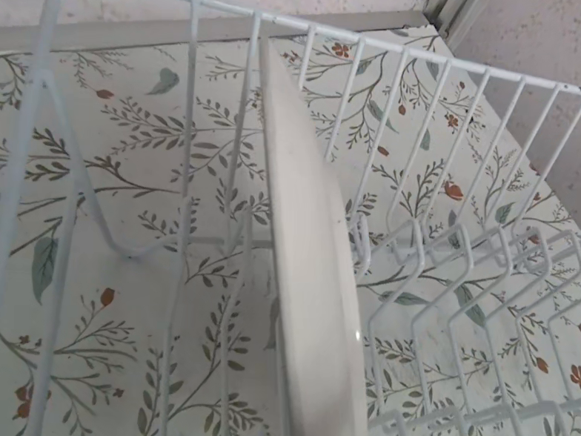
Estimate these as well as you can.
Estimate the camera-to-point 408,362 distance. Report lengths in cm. ~28.5 centimeters
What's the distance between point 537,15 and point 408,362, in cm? ~36.0 centimeters
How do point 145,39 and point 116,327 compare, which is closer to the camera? Point 116,327
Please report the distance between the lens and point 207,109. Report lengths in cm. ~34.0 centimeters
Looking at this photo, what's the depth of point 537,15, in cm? ~45.7 centimeters
